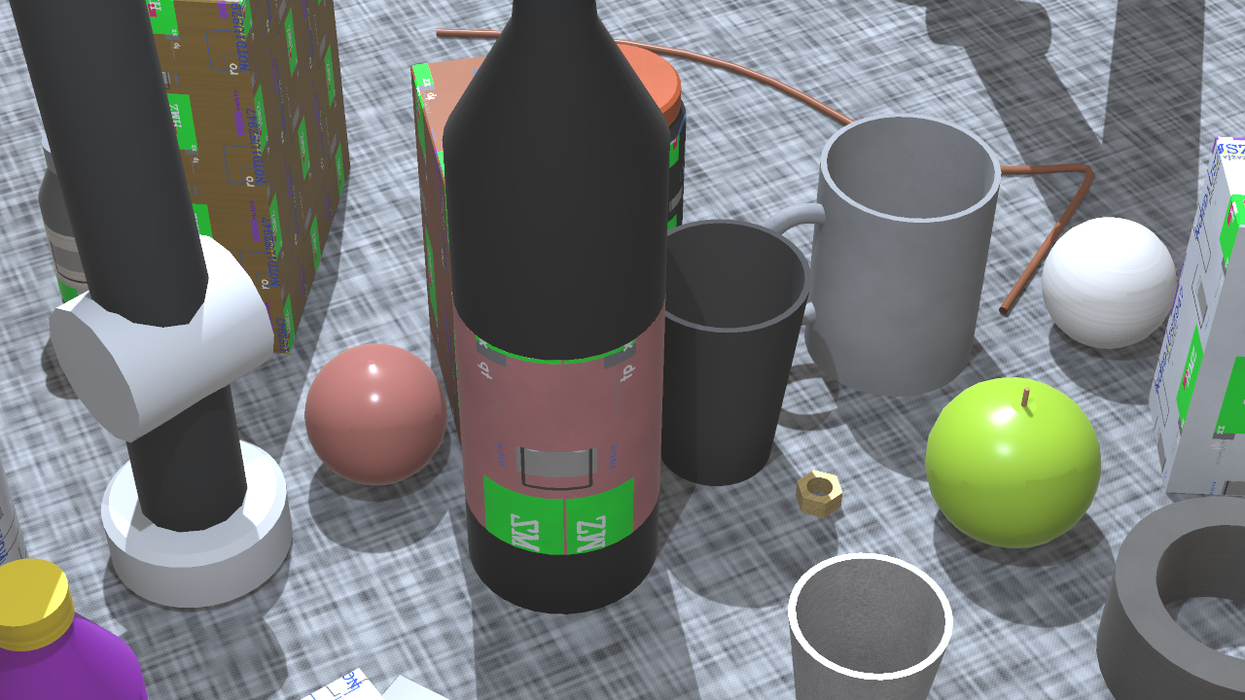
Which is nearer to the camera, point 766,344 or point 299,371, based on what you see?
point 766,344

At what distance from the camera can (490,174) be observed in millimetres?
748

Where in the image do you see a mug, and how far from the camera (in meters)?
(892,267), 0.952 meters

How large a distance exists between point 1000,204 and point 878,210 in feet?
0.395

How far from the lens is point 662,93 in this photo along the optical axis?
1004 millimetres

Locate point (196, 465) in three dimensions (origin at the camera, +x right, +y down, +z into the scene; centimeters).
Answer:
(-18.3, 4.9, 86.4)

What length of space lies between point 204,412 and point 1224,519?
1.456ft

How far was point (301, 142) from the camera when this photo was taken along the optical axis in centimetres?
101.8

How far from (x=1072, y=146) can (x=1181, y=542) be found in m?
0.349

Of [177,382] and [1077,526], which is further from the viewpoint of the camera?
[1077,526]

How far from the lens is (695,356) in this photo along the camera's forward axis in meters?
0.894

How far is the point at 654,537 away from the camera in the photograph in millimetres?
912

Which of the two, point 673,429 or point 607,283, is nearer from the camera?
point 607,283

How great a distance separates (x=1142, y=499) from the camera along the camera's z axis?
0.957 meters

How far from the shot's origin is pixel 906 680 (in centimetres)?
78.0

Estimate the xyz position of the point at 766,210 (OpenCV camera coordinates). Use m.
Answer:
(0.080, -0.077, 1.117)

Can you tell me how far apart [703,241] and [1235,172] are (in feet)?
0.784

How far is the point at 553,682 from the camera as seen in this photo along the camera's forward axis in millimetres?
874
